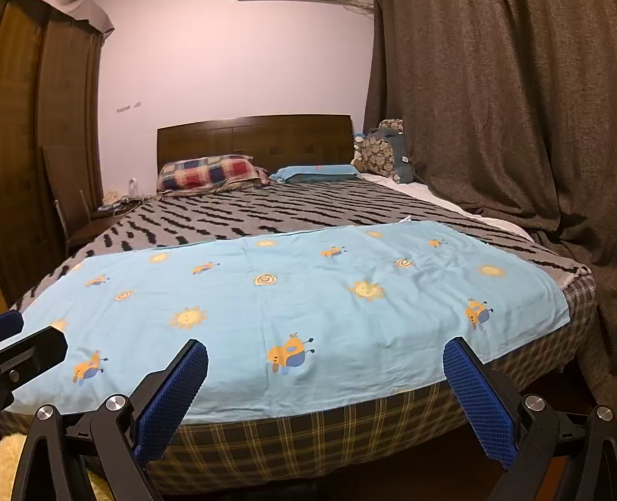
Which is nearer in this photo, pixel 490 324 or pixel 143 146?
pixel 490 324

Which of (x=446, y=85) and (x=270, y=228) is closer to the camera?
(x=270, y=228)

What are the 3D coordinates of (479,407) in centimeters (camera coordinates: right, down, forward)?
(5.6, 5.2, 7.4)

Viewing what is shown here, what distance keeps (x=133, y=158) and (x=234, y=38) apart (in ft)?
3.932

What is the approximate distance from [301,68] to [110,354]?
2.257 meters

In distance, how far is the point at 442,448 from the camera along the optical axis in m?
0.568

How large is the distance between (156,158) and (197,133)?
363mm

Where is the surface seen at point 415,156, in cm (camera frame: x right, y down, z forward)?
(64.8, -58.3, 163.6)

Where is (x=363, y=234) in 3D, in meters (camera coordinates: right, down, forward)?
(0.145, -0.044, 0.772)

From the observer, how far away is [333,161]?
214.7 centimetres

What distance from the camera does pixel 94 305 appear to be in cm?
45.1

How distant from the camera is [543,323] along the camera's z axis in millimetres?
386

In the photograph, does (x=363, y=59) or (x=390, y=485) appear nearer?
(x=390, y=485)

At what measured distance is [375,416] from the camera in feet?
1.047

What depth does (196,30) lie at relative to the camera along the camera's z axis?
1677 mm

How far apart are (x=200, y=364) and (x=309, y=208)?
104.8 cm

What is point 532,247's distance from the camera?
0.634 m

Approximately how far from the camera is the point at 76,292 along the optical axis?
19.81 inches

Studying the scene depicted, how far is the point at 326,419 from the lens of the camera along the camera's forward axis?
304 millimetres

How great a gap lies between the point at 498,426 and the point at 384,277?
0.450 metres

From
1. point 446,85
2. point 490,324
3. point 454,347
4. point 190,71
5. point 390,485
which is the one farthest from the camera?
point 190,71

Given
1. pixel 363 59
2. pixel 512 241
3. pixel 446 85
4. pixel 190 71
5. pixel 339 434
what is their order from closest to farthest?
1. pixel 339 434
2. pixel 512 241
3. pixel 446 85
4. pixel 190 71
5. pixel 363 59

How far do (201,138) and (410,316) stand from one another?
200.6cm
